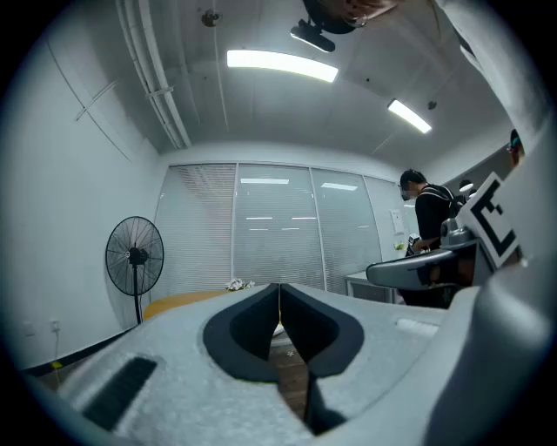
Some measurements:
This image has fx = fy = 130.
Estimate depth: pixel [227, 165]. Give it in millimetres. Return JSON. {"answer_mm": 1739}
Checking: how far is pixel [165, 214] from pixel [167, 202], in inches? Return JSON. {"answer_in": 6.7}
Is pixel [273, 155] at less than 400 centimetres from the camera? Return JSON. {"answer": true}
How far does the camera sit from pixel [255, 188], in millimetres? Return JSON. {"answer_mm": 1715}
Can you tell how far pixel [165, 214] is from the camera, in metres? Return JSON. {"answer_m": 1.379}
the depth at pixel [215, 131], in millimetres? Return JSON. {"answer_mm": 1871}
